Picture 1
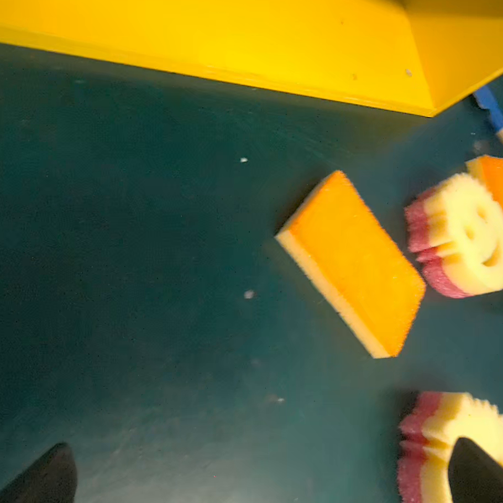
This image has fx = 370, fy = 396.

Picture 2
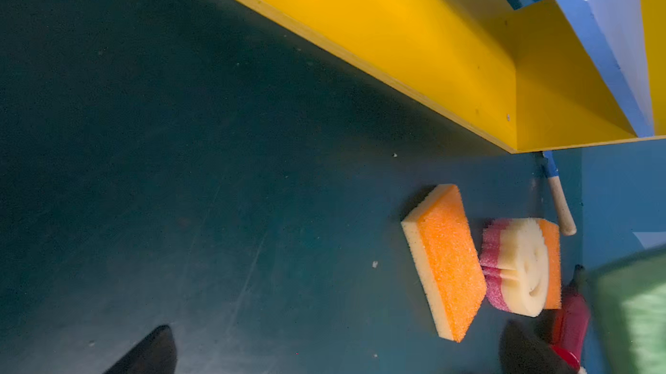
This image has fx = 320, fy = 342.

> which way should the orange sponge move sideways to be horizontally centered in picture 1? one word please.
left
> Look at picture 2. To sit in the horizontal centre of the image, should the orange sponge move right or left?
left
